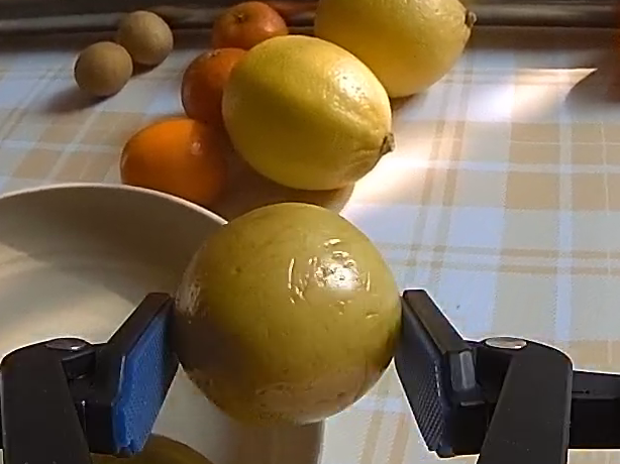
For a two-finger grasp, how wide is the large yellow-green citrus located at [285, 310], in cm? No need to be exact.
approximately 4 cm

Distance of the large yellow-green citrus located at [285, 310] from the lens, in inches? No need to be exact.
approximately 5 in

